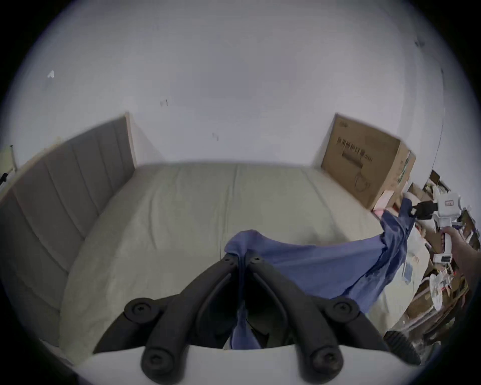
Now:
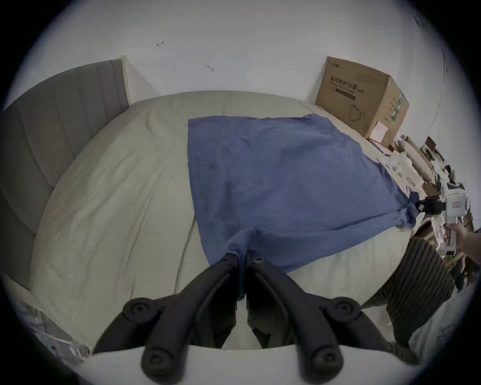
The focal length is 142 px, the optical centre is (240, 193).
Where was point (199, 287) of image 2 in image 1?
on the gripper
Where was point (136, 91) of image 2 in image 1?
[141, 152]
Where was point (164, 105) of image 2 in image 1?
[166, 189]
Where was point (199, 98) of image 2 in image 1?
[201, 180]
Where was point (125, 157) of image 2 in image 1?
[133, 275]
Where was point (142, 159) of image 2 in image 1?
[149, 287]
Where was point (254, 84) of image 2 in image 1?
[259, 154]
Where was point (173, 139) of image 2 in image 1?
[174, 267]
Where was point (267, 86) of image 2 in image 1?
[272, 155]
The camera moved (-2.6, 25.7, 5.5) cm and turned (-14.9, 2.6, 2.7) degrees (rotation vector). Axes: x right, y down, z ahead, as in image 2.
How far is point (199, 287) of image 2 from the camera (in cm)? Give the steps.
In image 1: it moves with the camera, so can't triangulate
Depth by eye ≈ 6.2 cm
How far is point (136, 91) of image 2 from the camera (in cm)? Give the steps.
In image 1: (141, 152)
Lens distortion: too large to triangulate
Depth by eye ≈ 63.7 cm
